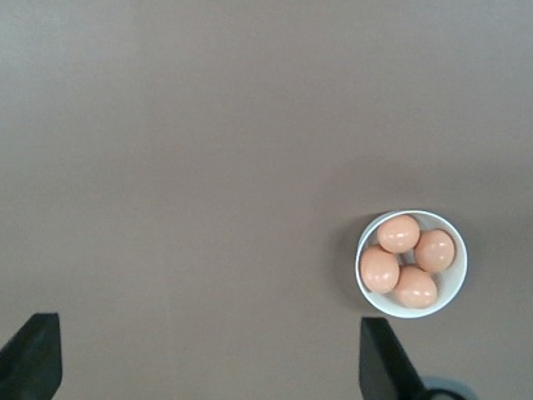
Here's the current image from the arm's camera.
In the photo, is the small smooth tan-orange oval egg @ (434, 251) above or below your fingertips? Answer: The small smooth tan-orange oval egg @ (434, 251) appears above the fingertips in the photo.
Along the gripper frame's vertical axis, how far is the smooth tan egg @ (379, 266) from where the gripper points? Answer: In the end effector's frame, the vertical correction needed to align with the smooth tan egg @ (379, 266) is 4.4 in down.
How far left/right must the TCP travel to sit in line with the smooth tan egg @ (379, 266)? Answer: It's 6.0 in to the right.
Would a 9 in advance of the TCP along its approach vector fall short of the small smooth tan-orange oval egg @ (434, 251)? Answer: Yep
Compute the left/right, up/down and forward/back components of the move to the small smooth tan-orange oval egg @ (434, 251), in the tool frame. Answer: Measured from the fingertips in the gripper frame, the small smooth tan-orange oval egg @ (434, 251) lies 8.3 in to the right, 3.9 in down and 14.4 in forward.
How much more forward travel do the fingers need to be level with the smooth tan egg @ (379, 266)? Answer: The smooth tan egg @ (379, 266) is 14.2 in ahead.
